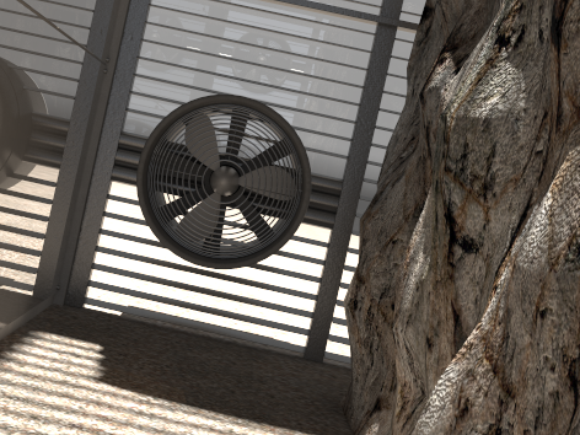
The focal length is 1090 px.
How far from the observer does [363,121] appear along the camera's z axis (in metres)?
11.3

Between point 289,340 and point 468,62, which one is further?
point 289,340

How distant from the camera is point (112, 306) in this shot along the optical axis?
1130 centimetres

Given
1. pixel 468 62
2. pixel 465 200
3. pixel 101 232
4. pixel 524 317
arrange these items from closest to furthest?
pixel 524 317 → pixel 465 200 → pixel 468 62 → pixel 101 232

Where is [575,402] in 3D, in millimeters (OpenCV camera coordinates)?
(1013, 658, 4022)

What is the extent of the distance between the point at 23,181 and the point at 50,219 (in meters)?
1.65

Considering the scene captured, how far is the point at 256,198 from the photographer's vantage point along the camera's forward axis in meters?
11.4

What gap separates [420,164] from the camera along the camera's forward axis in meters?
8.21

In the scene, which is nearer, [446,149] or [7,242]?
[446,149]

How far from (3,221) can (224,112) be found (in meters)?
3.14

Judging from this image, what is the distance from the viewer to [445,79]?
24.6 ft

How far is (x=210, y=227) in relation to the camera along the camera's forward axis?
10.5 m

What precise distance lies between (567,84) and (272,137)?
685cm

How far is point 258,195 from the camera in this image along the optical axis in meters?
11.4

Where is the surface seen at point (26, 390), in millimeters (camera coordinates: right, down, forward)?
(-1798, 1180, 7356)

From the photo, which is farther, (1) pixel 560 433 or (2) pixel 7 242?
(2) pixel 7 242

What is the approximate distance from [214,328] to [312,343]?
3.38ft

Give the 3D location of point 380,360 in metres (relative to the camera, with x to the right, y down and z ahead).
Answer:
(0.67, 1.07, 8.30)

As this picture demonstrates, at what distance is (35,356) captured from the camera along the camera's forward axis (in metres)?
8.45

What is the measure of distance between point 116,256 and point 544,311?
768 cm

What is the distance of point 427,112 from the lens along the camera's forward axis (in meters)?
7.81

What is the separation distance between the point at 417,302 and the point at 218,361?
3.85m

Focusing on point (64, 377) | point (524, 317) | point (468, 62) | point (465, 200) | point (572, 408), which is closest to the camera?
point (572, 408)
